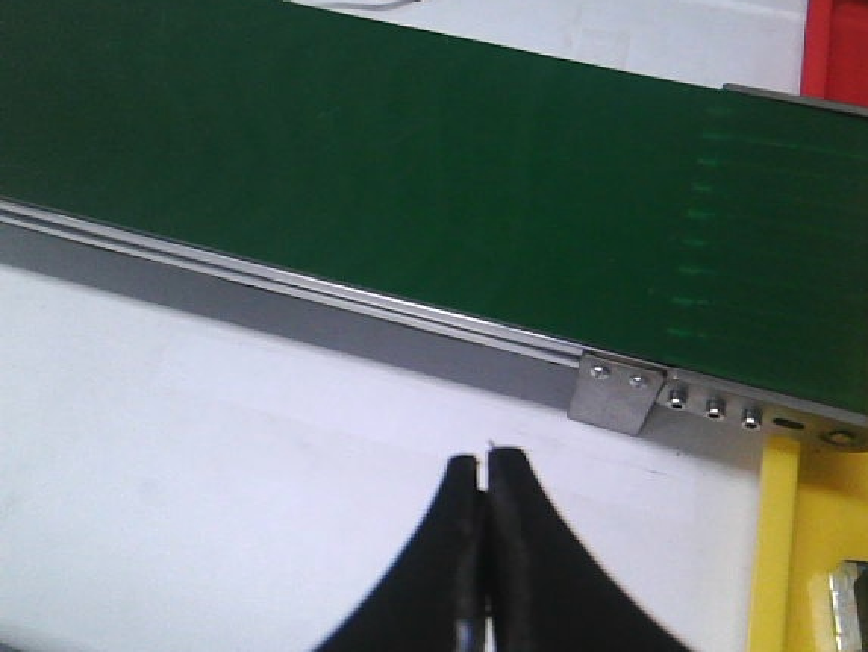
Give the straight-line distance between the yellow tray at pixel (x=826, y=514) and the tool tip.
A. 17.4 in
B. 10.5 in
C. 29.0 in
B.
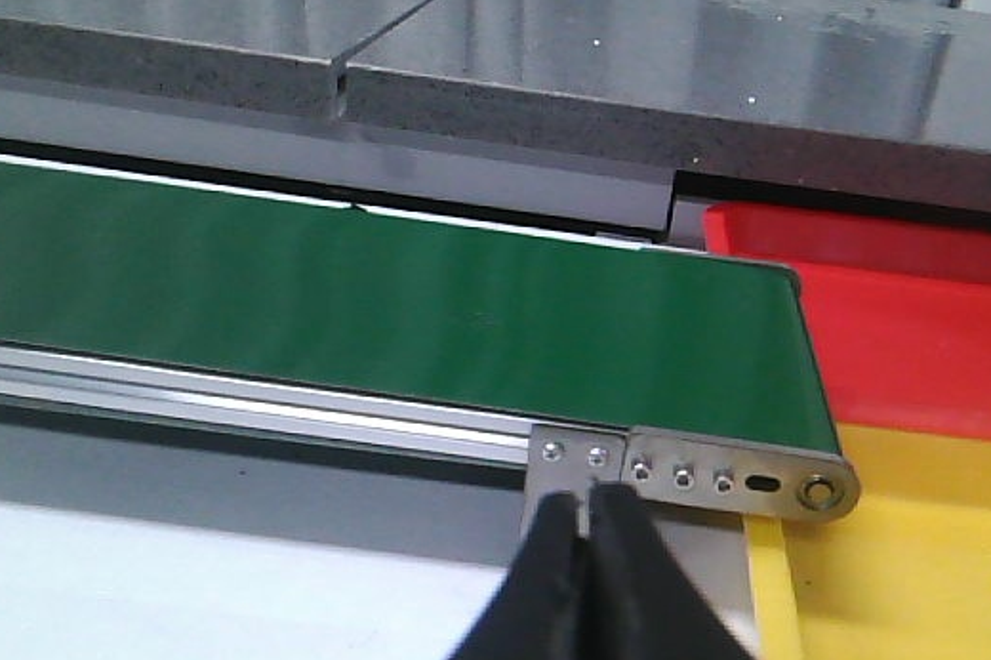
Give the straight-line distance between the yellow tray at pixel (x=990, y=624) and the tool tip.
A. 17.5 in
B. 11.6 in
B.
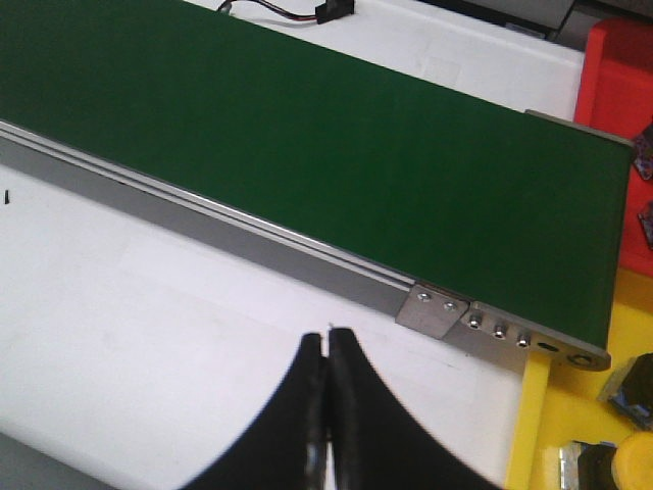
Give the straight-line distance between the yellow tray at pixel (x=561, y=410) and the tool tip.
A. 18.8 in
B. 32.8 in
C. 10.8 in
C.
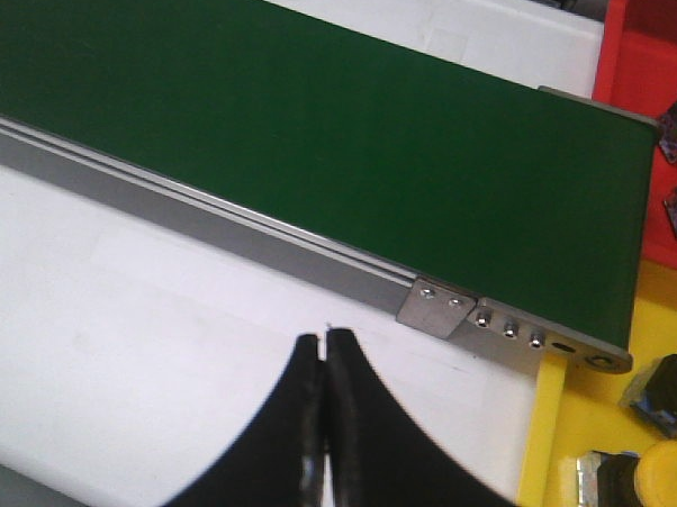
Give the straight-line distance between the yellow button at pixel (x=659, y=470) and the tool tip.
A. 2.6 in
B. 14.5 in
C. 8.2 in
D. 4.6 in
C.
